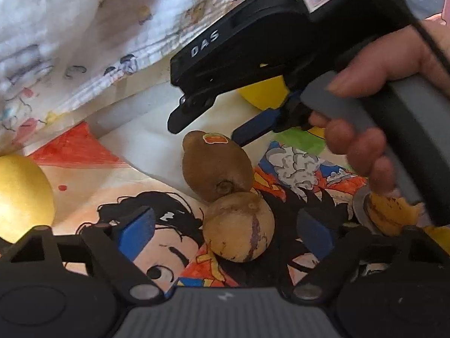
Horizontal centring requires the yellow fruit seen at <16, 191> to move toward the right.
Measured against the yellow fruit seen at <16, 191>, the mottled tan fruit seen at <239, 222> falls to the right in the image.
